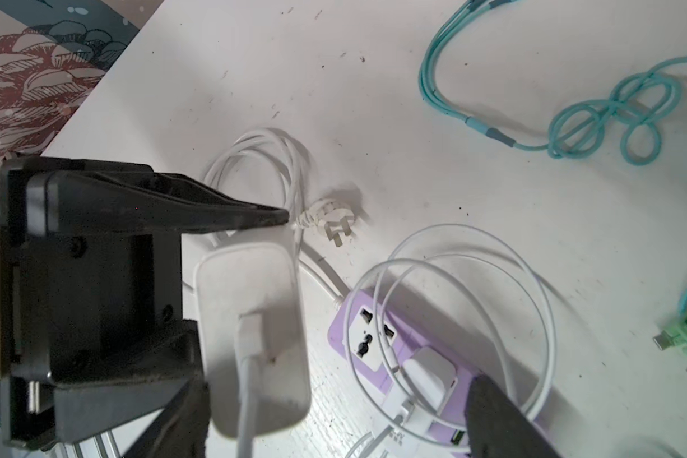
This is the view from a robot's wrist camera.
(1) Robot self-check: advance 300 millimeters in gripper direction; still short of the purple power strip located at 363,329? Format: JSON
Solution: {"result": false}
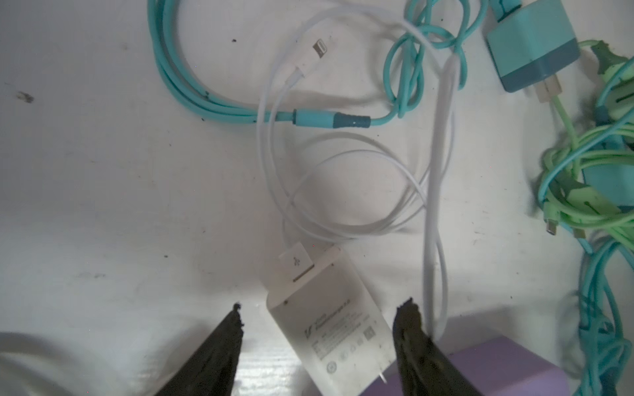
(2) Robot self-check: advance 20 millimeters in gripper direction; still short of the flat white charger? Format: JSON
Solution: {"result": false}
